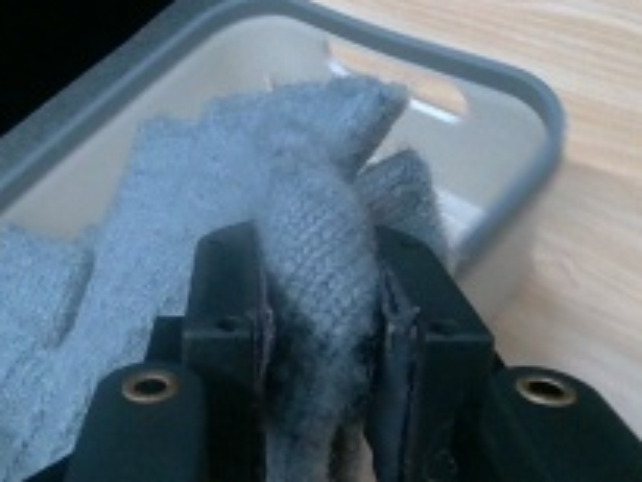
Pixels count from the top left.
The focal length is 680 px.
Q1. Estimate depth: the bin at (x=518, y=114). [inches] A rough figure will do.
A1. 11 inches

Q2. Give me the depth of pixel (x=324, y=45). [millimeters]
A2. 340 millimeters

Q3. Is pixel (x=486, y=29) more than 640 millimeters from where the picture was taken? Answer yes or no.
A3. No

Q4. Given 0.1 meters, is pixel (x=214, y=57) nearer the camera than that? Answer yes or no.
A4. No

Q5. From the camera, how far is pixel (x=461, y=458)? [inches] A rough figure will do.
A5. 3 inches

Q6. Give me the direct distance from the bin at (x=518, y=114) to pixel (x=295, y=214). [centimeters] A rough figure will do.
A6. 20 centimeters

